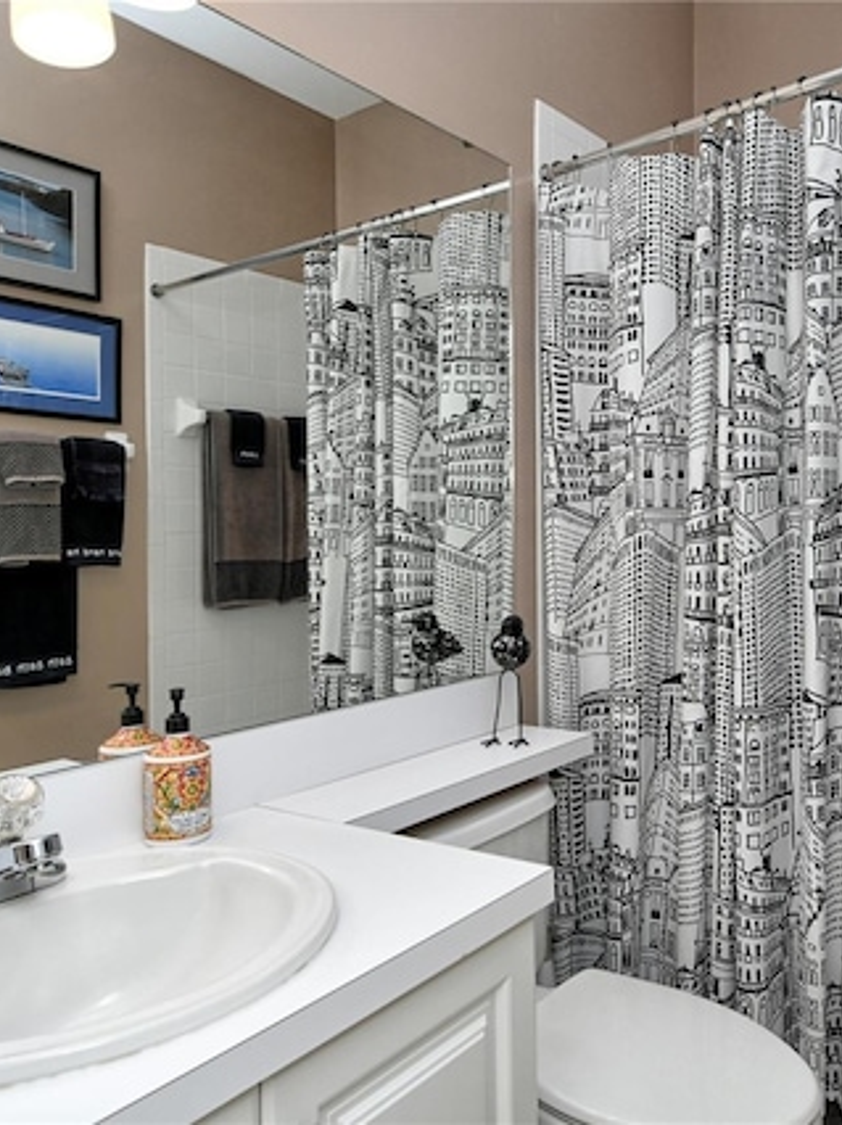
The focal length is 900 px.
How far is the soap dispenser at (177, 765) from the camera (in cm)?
116.0
